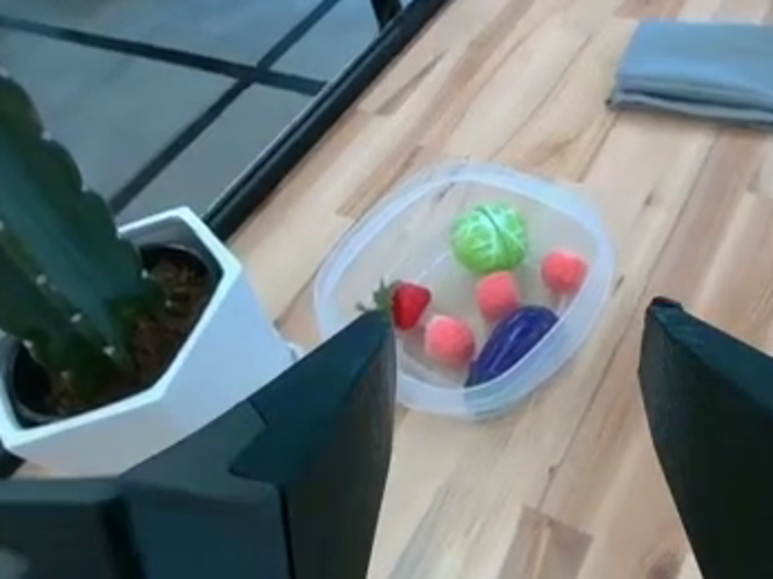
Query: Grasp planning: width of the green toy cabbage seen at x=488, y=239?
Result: approximately 4.9 cm
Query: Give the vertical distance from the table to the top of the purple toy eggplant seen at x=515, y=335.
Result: approximately 3.7 cm
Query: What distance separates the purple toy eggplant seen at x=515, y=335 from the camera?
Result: approximately 42.2 cm
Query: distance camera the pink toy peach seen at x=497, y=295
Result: approximately 45.5 cm
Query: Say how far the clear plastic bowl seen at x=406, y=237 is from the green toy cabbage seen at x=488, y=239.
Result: approximately 9.0 cm
